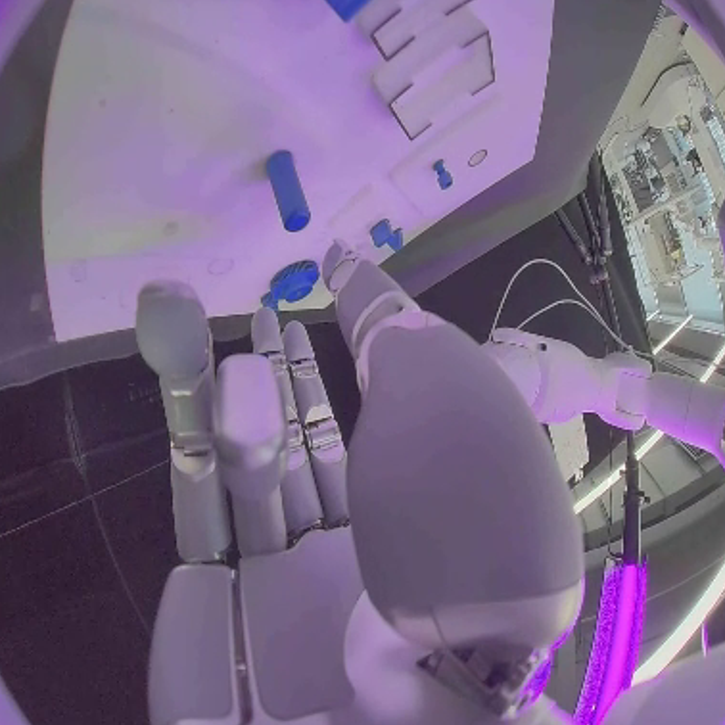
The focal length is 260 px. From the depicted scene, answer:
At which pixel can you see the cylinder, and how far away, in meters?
(290, 190), 0.129 meters

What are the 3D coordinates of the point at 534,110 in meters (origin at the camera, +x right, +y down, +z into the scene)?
(0.164, -0.199, 0.171)

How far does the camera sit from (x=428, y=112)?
0.132m

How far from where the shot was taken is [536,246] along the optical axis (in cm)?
61.2

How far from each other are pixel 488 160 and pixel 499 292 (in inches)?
20.68

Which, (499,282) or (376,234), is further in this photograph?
(499,282)

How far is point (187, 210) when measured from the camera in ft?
0.424

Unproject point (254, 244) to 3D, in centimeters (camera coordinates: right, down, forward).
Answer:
(-9.5, -8.2, 20.6)

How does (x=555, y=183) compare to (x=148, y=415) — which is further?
(x=148, y=415)

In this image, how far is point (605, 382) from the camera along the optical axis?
32.9cm

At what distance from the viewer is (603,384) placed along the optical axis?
328 mm

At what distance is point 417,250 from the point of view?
1.403 feet

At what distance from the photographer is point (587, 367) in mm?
325

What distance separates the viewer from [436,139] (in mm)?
178

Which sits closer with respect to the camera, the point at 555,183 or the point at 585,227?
the point at 555,183

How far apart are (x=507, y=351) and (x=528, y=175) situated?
0.731 feet

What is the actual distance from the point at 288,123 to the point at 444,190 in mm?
203

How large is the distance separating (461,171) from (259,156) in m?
0.209
